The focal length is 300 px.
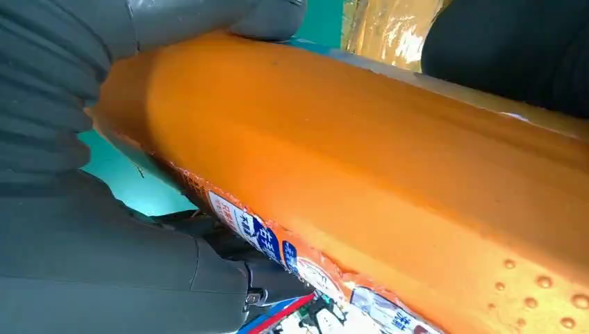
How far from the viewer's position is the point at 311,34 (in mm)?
345

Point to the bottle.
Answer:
(389, 168)
